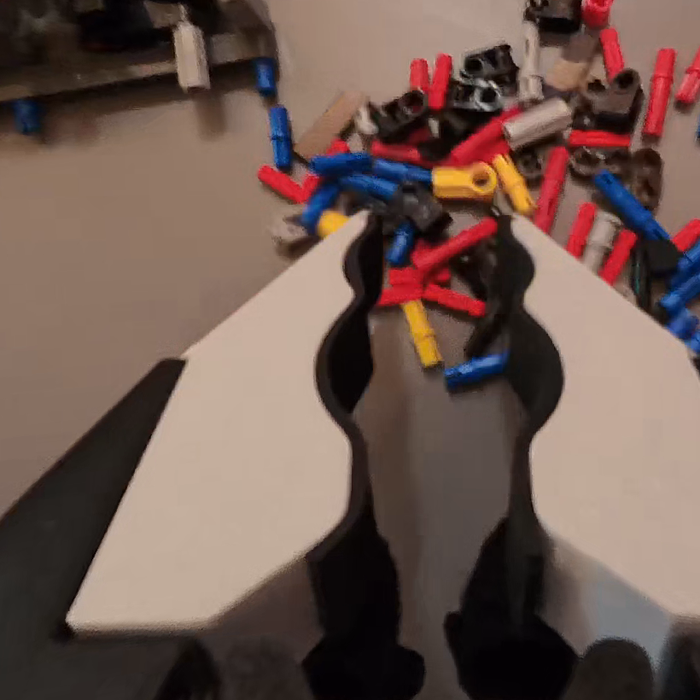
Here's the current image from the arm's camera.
- What is the depth value of the spot at (x=467, y=168)? Report lengths in centimeters.
= 16.7
- For the log: distance between the spot at (x=7, y=52) and the spot at (x=463, y=618)? Report lengths in centimeters.
= 18.3
- Not the pixel distance, the real one: how far is the spot at (x=467, y=168) from the spot at (x=181, y=409)? Report lengths in centimeters.
= 10.6
- The spot at (x=7, y=52) and the spot at (x=181, y=409): which of them is farther from the lens?
= spot at (x=7, y=52)
- Depth reading at the spot at (x=463, y=618)? Report lengths in centimeters.
= 16.5
